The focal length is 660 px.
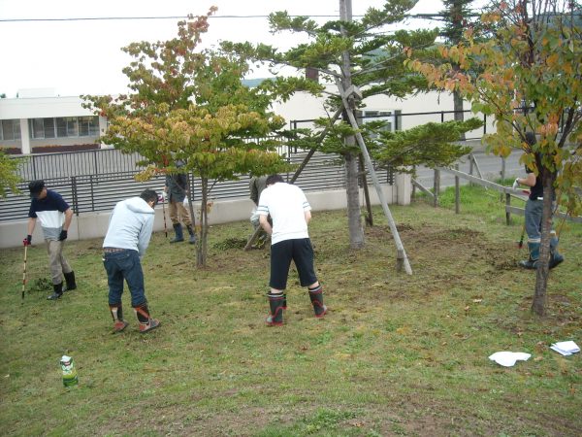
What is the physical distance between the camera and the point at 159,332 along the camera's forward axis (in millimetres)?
7996

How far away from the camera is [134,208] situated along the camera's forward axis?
7.80m

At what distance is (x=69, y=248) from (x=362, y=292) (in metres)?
7.21

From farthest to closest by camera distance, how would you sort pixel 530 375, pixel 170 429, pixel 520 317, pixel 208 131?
1. pixel 208 131
2. pixel 520 317
3. pixel 530 375
4. pixel 170 429

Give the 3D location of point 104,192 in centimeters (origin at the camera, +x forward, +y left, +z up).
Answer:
(1502, 422, 58)

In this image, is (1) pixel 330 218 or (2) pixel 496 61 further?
(1) pixel 330 218

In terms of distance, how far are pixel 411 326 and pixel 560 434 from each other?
9.32ft

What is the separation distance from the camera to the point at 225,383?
6098 mm

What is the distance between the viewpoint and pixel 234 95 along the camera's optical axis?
10.9 metres

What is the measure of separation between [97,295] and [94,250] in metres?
3.65

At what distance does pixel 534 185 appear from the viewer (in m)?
9.24

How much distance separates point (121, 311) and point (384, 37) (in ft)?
19.8

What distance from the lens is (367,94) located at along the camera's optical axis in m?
11.5

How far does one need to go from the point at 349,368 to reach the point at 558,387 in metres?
1.86

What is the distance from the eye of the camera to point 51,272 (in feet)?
32.1

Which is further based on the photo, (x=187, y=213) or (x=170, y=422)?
(x=187, y=213)

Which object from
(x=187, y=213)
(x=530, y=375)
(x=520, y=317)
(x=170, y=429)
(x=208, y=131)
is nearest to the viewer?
(x=170, y=429)

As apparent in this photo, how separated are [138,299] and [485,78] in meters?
4.61

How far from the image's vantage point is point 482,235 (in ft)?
41.0

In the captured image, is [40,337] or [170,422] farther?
[40,337]

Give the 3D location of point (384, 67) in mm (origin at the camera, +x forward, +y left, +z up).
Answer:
(11266, -1587, 2558)

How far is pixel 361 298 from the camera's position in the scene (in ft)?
28.9

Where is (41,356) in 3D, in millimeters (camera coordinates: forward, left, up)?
(7531, 2832, -1567)
